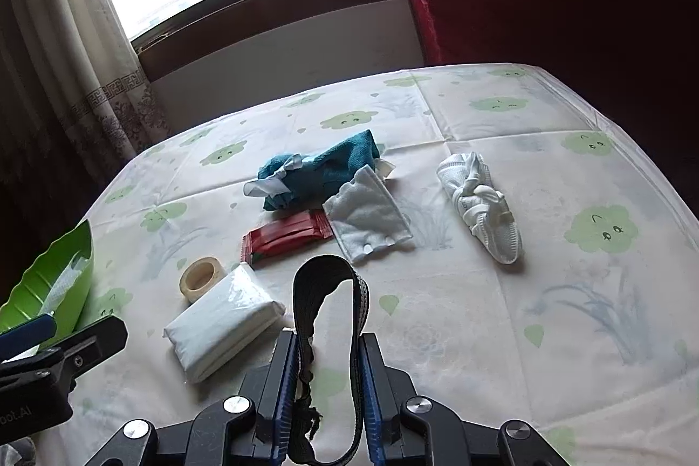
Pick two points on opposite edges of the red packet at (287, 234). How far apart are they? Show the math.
Real span: about 6.9 cm
Endpoints: (241, 251), (327, 220)
Span in the image = sqrt((327 - 241)^2 + (251 - 220)^2) = 91 px
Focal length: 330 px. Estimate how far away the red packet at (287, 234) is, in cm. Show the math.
Distance = focal length * real span / span in the image = 330 * 6.9 / 91 = 25.0 cm
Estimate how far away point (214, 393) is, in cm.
17.5
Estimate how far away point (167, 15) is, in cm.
76.1
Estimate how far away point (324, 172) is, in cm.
24.7
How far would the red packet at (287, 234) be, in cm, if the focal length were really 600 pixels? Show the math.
Distance = focal length * real span / span in the image = 600 * 6.9 / 91 = 45.5 cm
